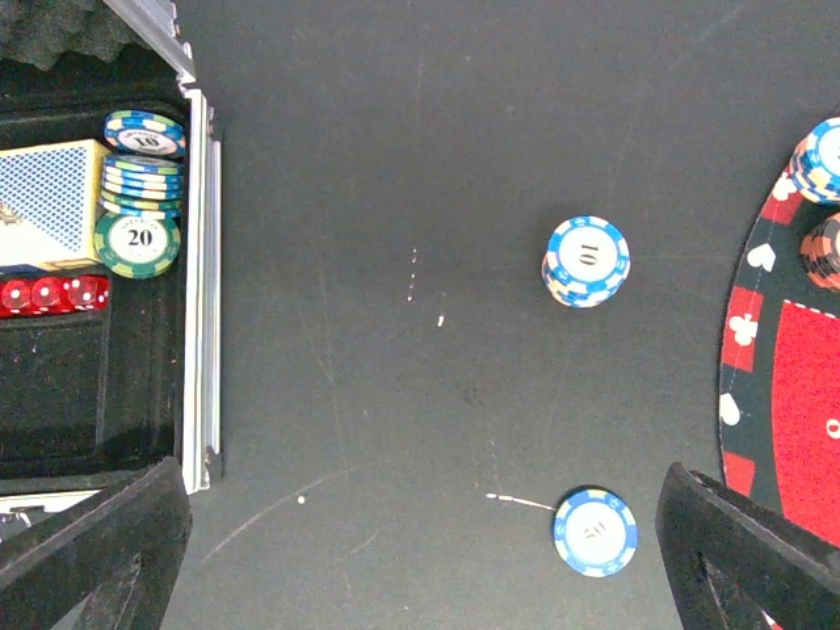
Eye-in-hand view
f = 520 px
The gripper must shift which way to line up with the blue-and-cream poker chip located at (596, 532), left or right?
Right for the blue-and-cream poker chip located at (596, 532).
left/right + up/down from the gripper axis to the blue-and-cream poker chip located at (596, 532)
Go 3.2 inches right and 5.0 inches down.
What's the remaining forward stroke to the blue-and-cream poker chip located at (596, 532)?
4.2 inches from the fingertips.
